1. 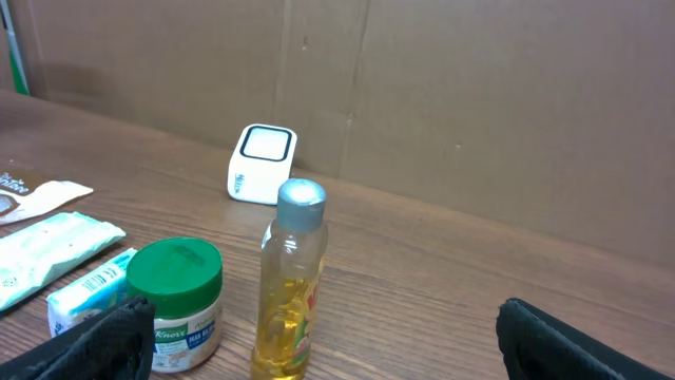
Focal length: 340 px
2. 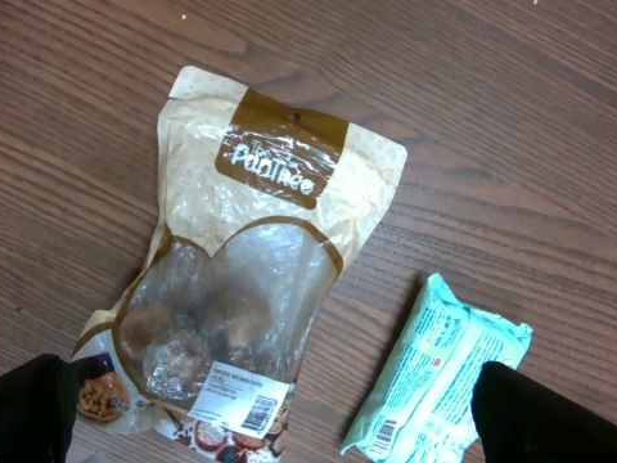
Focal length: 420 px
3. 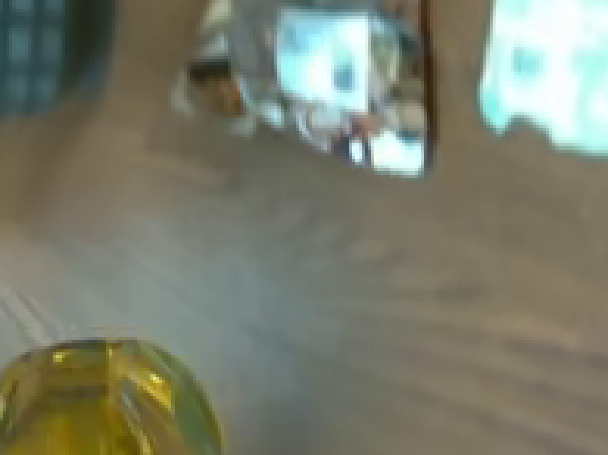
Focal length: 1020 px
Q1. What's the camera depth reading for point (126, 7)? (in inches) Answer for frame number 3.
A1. 26.3 in.

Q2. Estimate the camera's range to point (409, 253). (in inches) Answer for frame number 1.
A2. 18.2 in.

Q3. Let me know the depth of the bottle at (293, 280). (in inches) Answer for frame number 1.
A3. 8.9 in.

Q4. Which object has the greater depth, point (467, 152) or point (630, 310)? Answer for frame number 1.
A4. Point (467, 152).

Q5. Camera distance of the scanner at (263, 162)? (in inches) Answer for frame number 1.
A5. 20.0 in.

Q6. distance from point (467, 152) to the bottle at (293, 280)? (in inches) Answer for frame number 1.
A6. 17.6 in.

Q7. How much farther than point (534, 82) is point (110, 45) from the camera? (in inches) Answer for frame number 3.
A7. 11.1 in.

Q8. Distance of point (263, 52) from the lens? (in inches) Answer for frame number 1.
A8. 24.5 in.

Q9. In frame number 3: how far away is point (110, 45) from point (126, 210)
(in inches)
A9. 4.5 in.

